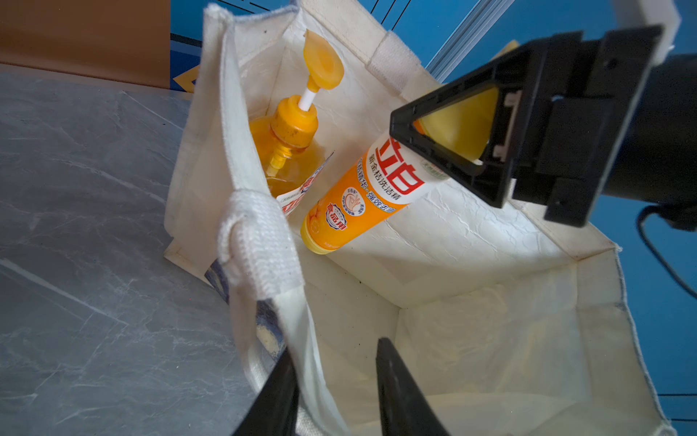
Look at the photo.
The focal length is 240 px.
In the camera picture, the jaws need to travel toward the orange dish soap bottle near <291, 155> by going up.
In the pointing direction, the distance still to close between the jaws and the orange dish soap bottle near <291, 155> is 146 millimetres.
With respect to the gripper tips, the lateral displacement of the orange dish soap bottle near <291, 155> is 42 millimetres left.
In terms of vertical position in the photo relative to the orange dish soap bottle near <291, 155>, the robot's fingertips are further down.
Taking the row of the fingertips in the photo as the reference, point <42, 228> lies above it.
